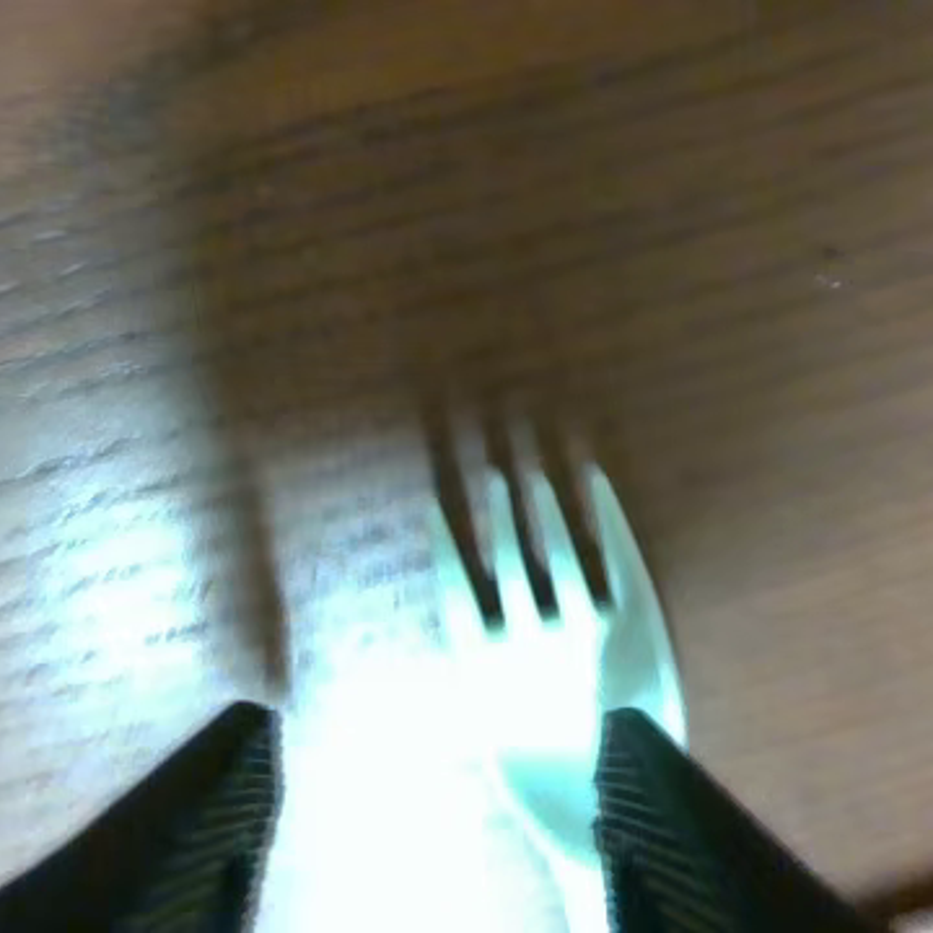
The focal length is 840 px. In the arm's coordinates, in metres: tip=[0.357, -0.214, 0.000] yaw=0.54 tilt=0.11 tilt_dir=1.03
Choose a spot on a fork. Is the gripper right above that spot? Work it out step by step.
Fork: at (581, 662)
Where the gripper would land: (423, 707)
Offset right in the picture ≈ 0.019 m
Offset up in the picture ≈ 0.006 m
Picture right, in the arm's axes = (cos(yaw), sin(yaw)) = (cos(0.54), sin(0.54)) = (0.858, 0.514)
Picture up, in the arm's axes = (-sin(yaw), cos(yaw)) = (-0.514, 0.858)
Move = offset right × picture right + offset up × picture up = 0.019 × (0.858, 0.514) + 0.006 × (-0.514, 0.858) = (0.013, 0.015) m
Goal = tip + move = (0.357, -0.214) + (0.013, 0.015) = (0.370, -0.199) m
Length of the move = √(0.013² + 0.015²) = 0.01985 m
Lined up (within 0.02 m)? 0.01985 < 0.02, so yes
